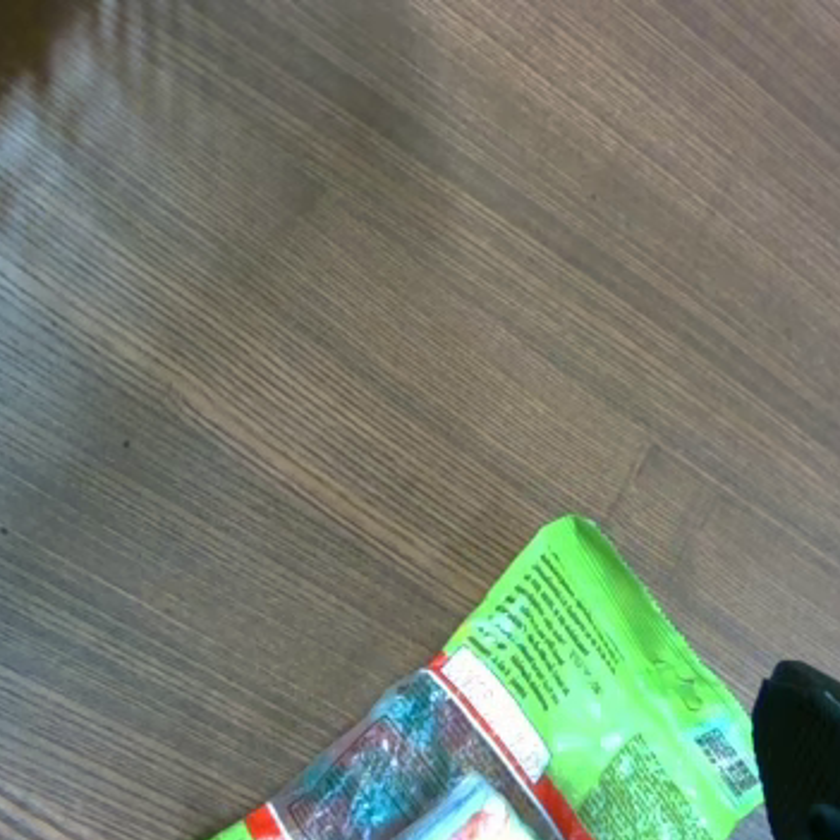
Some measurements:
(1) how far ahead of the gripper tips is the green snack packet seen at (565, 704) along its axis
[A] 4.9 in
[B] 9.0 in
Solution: [A] 4.9 in
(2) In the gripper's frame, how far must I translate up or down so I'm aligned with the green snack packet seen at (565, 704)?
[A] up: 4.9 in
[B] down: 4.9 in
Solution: [B] down: 4.9 in
